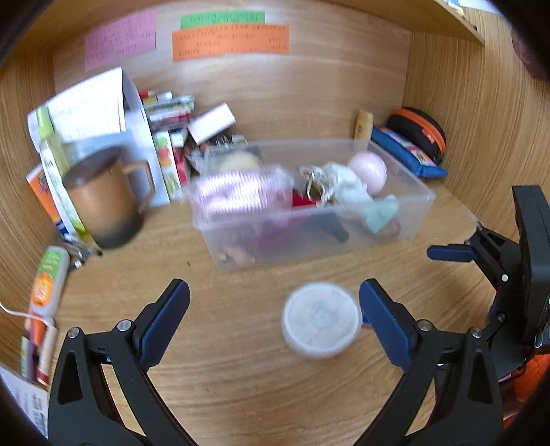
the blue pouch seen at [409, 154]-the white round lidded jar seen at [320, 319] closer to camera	the white round lidded jar
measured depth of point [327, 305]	6.1 inches
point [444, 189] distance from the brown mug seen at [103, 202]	23.8 inches
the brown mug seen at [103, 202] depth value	7.2 inches
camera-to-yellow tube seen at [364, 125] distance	15.5 inches
